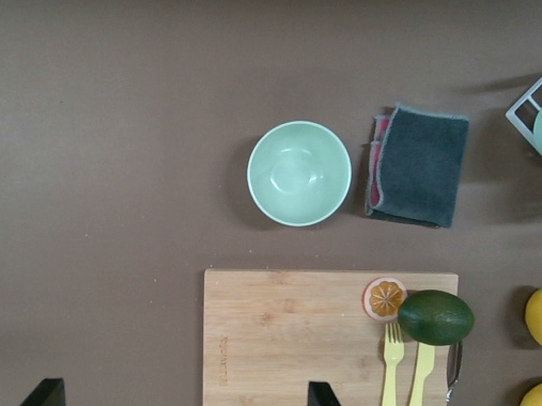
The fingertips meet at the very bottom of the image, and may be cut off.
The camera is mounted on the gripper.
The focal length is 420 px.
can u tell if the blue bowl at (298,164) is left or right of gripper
right

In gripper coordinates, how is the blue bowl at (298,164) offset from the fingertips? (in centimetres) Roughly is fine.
right: 11, up: 11 and forward: 36

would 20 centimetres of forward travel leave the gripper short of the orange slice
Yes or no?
Yes

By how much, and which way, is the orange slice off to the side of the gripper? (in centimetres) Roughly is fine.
right: 23

